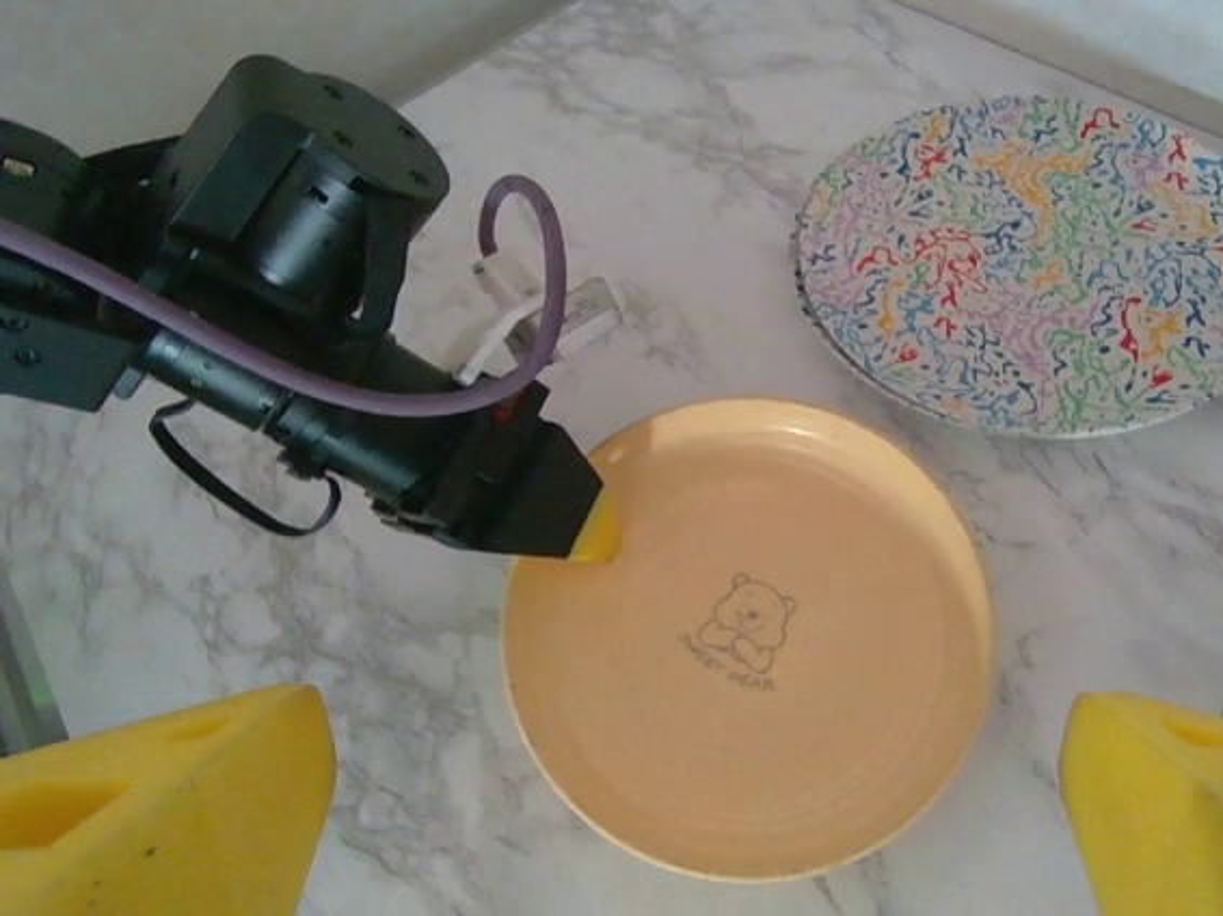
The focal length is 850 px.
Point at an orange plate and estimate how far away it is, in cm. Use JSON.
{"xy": [750, 694], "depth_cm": 34.8}
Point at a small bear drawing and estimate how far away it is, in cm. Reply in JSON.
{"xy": [746, 625], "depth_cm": 36.3}
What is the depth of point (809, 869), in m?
0.298
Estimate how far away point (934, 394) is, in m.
0.426
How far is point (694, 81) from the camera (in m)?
0.636
